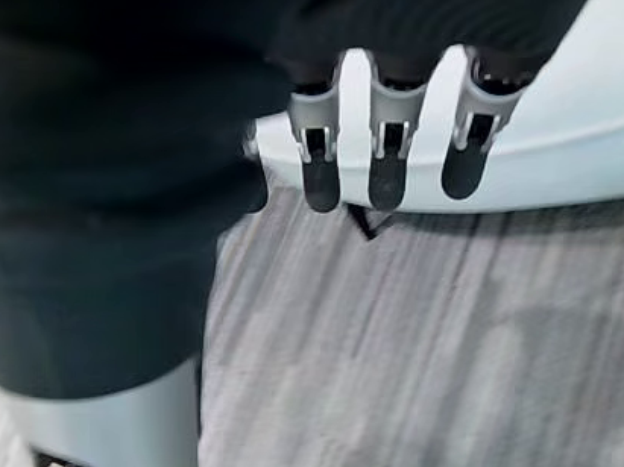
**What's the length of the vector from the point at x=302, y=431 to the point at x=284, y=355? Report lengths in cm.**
Approximately 13.7 cm.

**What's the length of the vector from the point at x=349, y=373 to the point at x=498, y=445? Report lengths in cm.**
Approximately 23.3 cm.

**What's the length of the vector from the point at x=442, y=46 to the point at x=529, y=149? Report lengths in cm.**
Approximately 37.8 cm.

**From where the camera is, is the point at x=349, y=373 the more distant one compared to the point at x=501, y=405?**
Yes.

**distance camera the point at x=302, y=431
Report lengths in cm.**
Approximately 71.2 cm.

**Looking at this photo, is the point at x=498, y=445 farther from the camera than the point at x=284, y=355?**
No.

